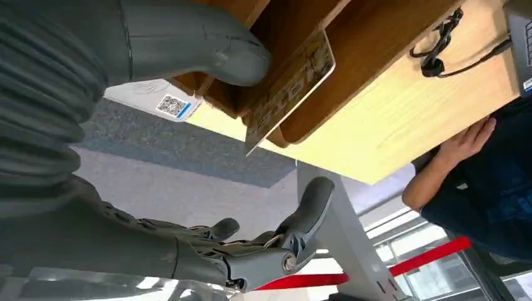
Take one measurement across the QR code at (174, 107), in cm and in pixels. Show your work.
True span ~ 2.2 cm
Edge pixels: (161, 101), (184, 111)
Span in the image = sqrt((184 - 161)**2 + (111 - 101)**2) = 25 px
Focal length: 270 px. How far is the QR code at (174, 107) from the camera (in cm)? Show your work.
Distance = focal length * true span / span in the image = 270 * 2.2 / 25 = 23.8 cm
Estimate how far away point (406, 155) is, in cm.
53.9
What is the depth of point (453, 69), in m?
0.358
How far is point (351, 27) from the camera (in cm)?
14.1
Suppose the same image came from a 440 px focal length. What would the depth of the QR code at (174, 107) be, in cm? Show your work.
Distance = focal length * true span / span in the image = 440 * 2.2 / 25 = 38.7 cm
